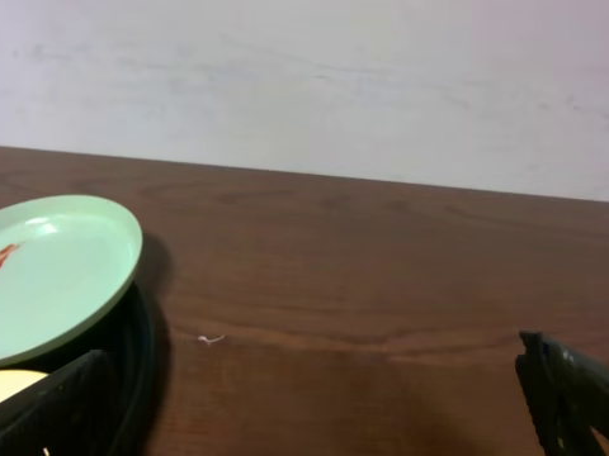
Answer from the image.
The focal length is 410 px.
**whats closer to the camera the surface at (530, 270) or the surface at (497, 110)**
surface at (530, 270)

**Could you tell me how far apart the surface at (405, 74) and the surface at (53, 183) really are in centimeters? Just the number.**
48.2

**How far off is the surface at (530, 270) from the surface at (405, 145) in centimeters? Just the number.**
24.2

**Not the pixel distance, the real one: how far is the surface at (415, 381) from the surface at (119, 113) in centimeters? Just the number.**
54.4

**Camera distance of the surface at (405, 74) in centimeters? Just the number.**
53.6

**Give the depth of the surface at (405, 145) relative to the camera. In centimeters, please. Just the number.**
58.5

